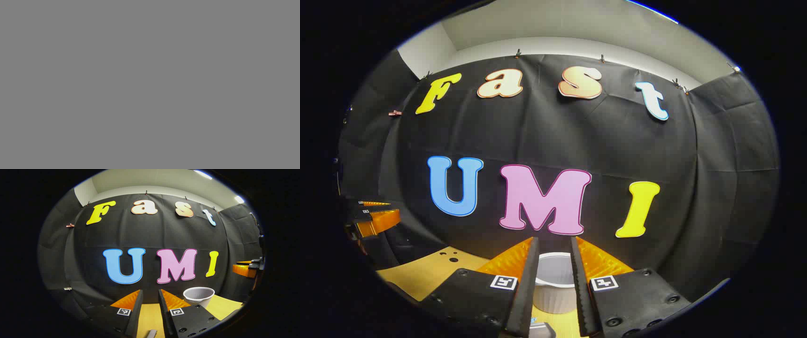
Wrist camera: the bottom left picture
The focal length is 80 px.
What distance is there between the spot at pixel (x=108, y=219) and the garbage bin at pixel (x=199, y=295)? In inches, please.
Around 42.7 in, point to point.
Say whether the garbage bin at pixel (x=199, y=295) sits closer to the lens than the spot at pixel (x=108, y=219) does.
Yes.
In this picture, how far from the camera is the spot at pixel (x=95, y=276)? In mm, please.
It's roughly 526 mm from the lens.
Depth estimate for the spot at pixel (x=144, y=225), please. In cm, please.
Somewhere near 57.6 cm.
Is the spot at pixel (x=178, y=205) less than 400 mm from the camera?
No.
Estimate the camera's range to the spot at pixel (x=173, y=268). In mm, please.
It's 559 mm away.
